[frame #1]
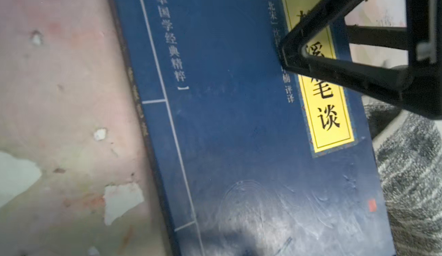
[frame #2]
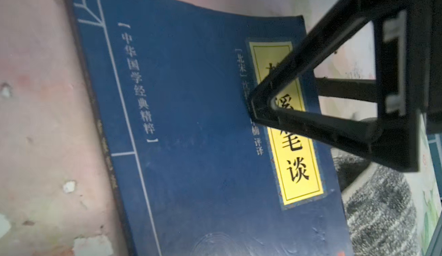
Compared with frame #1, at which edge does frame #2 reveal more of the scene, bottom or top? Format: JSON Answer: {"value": "top"}
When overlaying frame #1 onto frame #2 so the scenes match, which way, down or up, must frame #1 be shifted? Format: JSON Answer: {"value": "down"}
